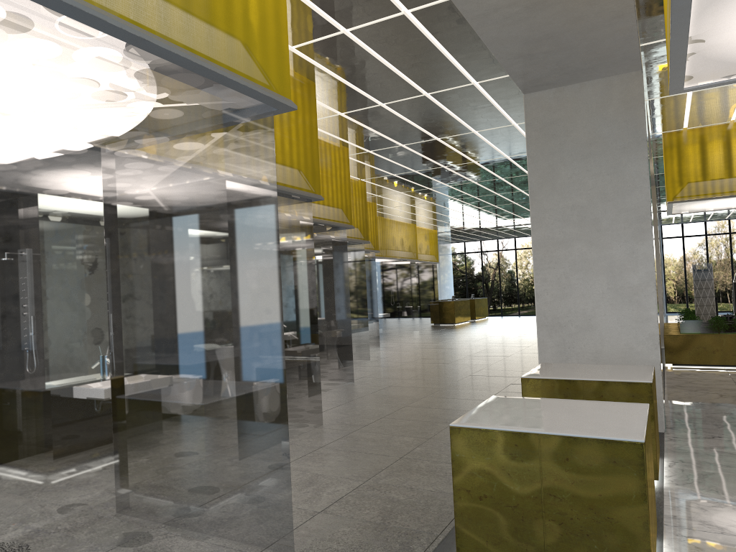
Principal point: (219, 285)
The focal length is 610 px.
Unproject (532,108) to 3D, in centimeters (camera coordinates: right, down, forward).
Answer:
(511, -287, 997)

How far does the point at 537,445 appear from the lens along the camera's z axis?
452 cm

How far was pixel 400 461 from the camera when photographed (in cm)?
802

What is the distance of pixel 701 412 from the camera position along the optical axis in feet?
33.6

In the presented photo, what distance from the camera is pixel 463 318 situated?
1566 inches

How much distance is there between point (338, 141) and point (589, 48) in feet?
22.6

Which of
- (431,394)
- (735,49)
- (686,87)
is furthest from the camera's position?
(431,394)

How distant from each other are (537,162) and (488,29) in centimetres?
332

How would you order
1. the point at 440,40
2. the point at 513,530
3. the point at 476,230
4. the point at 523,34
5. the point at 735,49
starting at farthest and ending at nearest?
the point at 476,230, the point at 440,40, the point at 523,34, the point at 735,49, the point at 513,530

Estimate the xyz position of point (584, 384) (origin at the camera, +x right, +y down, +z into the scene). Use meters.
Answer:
(4.12, 1.12, 6.92)

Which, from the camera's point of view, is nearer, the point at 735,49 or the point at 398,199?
the point at 735,49

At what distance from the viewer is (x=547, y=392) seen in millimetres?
7142

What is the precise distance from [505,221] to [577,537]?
33.1 meters

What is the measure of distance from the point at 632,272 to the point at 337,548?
6897 millimetres

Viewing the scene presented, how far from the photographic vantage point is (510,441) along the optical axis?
463 cm

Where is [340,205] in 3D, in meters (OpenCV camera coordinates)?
(2.96, -1.93, 14.92)

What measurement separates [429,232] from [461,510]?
1345 inches

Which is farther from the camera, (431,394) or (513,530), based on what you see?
(431,394)

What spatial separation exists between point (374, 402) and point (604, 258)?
4.98 meters

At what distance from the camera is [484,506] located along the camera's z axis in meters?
4.74

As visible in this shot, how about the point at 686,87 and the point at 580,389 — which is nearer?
the point at 686,87

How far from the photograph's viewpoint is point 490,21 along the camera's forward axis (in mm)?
7244

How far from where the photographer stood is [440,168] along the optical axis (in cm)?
1861
